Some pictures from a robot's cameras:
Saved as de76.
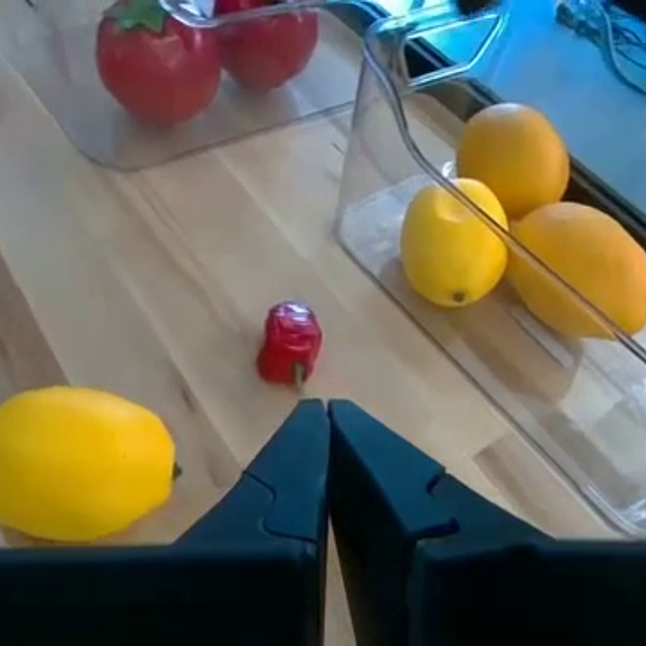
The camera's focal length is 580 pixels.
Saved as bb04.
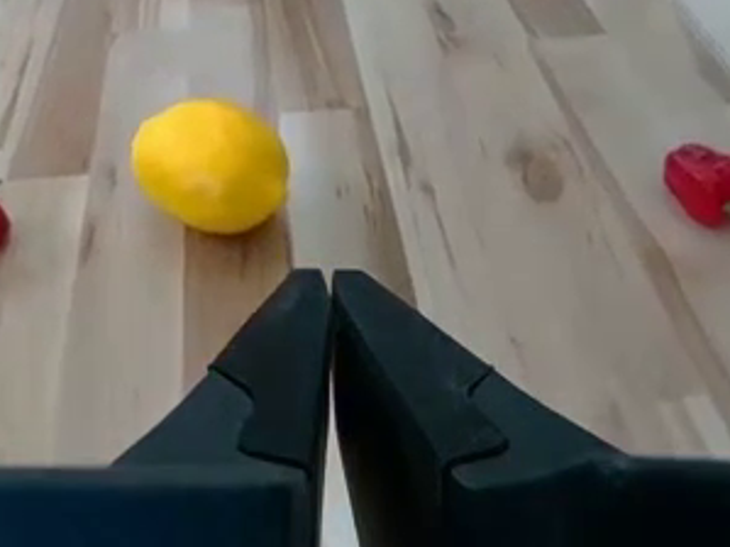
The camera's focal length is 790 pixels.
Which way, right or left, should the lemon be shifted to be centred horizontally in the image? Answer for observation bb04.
right
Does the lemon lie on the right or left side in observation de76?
left
